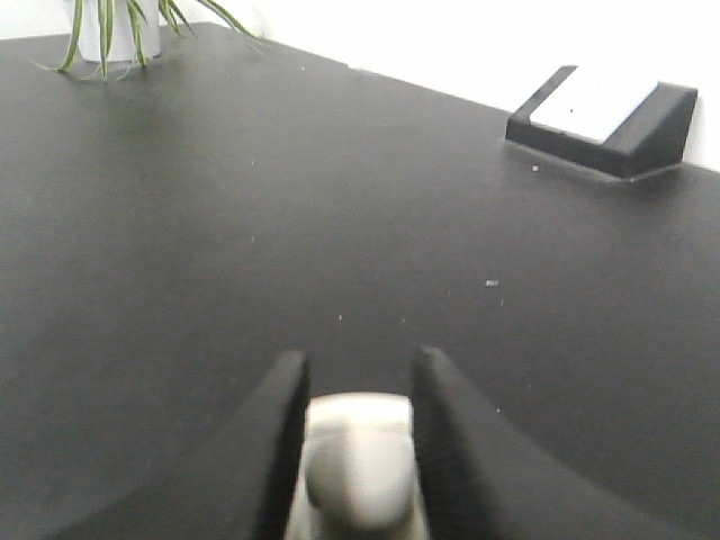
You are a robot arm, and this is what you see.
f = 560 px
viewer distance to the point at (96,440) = 0.25 metres
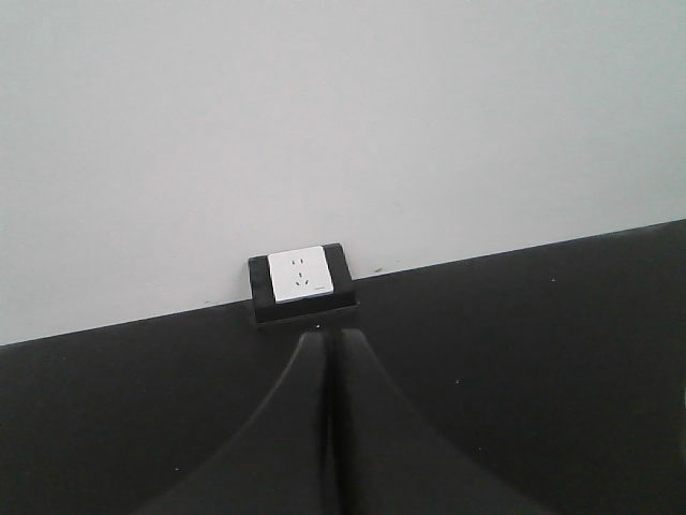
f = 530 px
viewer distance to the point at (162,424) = 0.55 metres
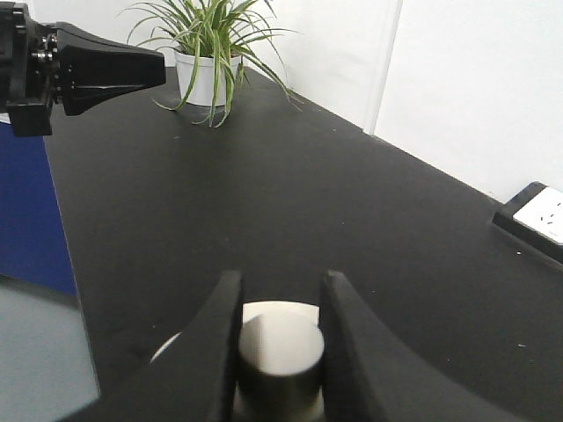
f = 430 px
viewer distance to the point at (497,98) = 0.81 metres
